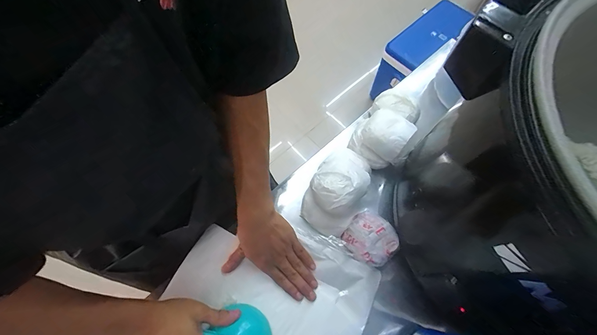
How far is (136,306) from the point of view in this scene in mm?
339

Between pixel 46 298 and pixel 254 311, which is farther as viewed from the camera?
pixel 254 311

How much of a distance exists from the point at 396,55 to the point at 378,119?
92.2 cm

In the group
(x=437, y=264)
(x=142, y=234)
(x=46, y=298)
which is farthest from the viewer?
(x=437, y=264)

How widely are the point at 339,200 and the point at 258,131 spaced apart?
165 mm

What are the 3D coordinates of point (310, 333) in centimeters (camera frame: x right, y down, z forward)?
(1.8, 25.8, 42.6)

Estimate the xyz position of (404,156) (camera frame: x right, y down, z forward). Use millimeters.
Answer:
(189, -19, 488)

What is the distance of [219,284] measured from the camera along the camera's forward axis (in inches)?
17.64

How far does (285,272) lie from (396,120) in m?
0.32

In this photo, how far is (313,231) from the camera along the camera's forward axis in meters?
0.48

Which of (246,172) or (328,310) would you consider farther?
(328,310)

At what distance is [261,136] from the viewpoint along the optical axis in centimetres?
36.9

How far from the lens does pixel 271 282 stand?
0.46m

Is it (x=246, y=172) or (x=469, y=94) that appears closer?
(x=469, y=94)

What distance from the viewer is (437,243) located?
426 mm

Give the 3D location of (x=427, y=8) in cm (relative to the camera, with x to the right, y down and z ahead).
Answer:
(66.1, -81.7, 141.2)

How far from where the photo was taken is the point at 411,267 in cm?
45.0

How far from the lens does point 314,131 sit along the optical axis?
1.76 metres

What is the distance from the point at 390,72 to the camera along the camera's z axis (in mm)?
1352

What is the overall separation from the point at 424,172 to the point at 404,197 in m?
0.06

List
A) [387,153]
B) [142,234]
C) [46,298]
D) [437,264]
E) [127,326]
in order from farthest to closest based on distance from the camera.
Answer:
[387,153] → [437,264] → [142,234] → [127,326] → [46,298]

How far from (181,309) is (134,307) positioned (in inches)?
2.28

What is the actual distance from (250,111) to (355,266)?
0.949ft
